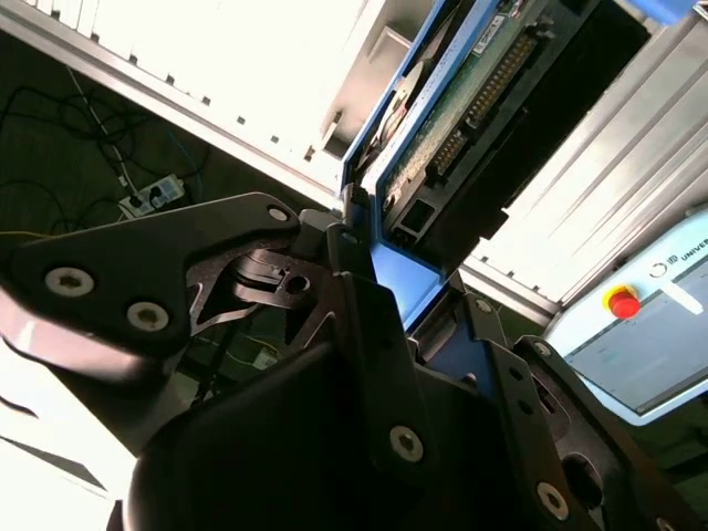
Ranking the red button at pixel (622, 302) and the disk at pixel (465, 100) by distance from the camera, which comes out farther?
Of the red button at pixel (622, 302) and the disk at pixel (465, 100), the one farther from the camera is the red button.
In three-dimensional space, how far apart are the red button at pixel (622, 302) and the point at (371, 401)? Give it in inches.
In the real scene, the red button at pixel (622, 302) and the point at (371, 401) are separated by 19.6 inches, point to point.
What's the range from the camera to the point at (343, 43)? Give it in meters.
The depth of the point at (343, 43) is 0.411 meters.
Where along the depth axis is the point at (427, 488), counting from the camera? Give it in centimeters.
In camera coordinates, the point at (427, 488) has a depth of 6.3 centimeters.
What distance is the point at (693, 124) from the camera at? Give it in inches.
From where the picture was taken, the point at (693, 124) is about 16.8 inches away.
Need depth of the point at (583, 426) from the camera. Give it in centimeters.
From the lens, the point at (583, 426) is about 10.4 centimeters away.
